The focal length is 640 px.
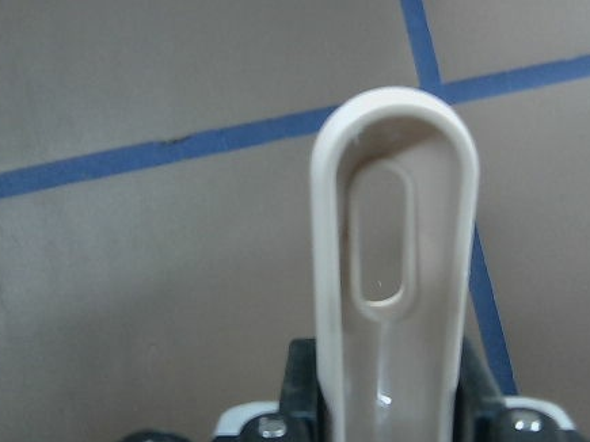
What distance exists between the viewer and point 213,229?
260mm

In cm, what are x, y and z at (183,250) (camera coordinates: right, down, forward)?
(-4.5, 1.2, 25.9)

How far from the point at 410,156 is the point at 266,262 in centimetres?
12.9

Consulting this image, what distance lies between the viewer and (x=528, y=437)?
103mm

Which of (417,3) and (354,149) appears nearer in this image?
(354,149)

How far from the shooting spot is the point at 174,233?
25.9 cm

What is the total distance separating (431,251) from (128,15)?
0.182 metres

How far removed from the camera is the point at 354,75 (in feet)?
0.876

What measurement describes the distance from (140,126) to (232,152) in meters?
0.038

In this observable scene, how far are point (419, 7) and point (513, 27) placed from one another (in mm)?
43

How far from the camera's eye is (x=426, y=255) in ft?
0.468

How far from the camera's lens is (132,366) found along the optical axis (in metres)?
0.255

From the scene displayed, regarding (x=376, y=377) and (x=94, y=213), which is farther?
(x=94, y=213)

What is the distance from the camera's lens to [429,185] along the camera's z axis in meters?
0.140

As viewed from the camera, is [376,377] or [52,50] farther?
[52,50]

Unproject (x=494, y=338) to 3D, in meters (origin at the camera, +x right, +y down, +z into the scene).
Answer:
(0.084, 0.050, 0.263)

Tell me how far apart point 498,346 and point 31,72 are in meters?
0.221

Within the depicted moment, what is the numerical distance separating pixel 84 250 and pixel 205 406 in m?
0.078

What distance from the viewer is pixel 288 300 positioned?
0.260 metres

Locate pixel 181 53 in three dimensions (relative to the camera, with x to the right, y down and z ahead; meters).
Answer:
(-0.047, -0.069, 0.263)

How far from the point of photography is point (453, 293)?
13.6 cm
